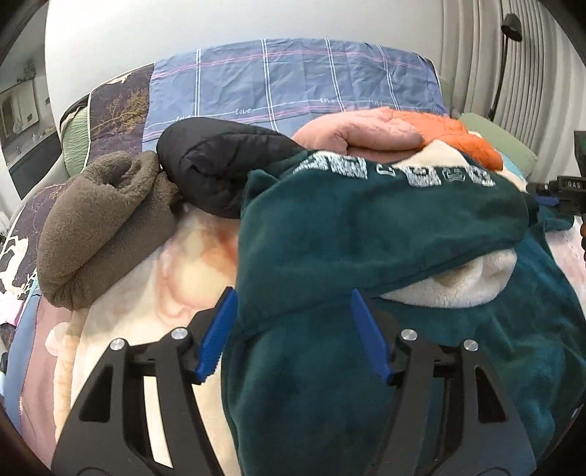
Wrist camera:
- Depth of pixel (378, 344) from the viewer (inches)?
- Approximately 2.9 inches
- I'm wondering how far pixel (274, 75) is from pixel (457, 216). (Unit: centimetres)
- Approximately 95.5 centimetres
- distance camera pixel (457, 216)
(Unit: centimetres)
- Approximately 20.2 centimetres
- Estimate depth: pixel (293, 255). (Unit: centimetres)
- Approximately 19.2 centimetres
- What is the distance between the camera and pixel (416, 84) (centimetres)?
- Approximately 89.4 centimetres
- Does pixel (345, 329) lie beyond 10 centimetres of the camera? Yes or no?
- Yes
